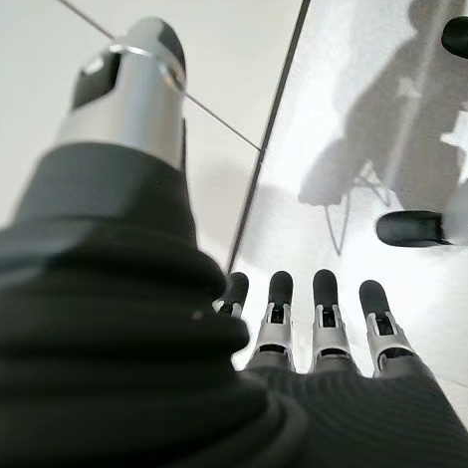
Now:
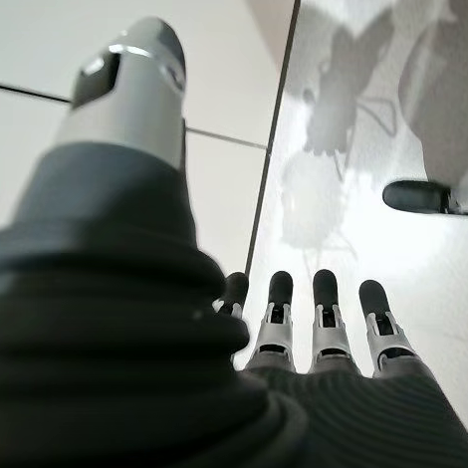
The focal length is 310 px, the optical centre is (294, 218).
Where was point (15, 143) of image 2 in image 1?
out of view
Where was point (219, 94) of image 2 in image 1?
[215, 62]
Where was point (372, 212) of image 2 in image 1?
[365, 231]
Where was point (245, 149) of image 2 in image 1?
[238, 140]
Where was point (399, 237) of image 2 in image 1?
[392, 260]
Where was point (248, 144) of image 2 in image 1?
[241, 137]
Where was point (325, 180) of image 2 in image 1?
[316, 194]
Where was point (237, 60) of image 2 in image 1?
[238, 38]
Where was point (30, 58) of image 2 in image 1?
out of view
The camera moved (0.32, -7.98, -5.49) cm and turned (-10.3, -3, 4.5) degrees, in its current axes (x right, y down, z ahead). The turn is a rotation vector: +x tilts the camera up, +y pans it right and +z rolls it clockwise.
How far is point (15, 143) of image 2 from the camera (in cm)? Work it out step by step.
Same point in image 1: out of view, so can't triangulate
Depth by eye ≈ 19.3 cm
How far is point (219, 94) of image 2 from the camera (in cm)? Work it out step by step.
Same point in image 1: (215, 62)
Lens distortion: small
With the camera's turn undone = (215, 62) rotated by (10.3, 3, -4.5) degrees = (209, -6)
Disparity in y = -6 − 94 = -100 px
Pixels from centre = -6 − 218 = -224 px
Depth = (focal length × move down − pixels from centre × move ahead) ÷ disparity = (310 × (-7.98) − (-224) × (-5.49)) ÷ (-100) = (-2473.8 − 1229.76) ÷ (-100) = -3703.56 ÷ (-100) = 37.0 cm
